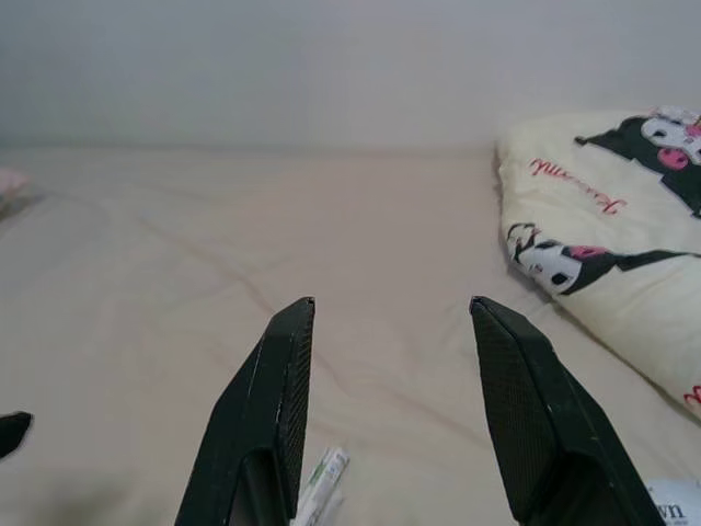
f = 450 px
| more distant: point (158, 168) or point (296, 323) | point (158, 168) |
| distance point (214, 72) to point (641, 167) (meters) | 0.823 |
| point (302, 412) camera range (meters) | 0.093 |
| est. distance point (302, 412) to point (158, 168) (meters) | 0.994 |
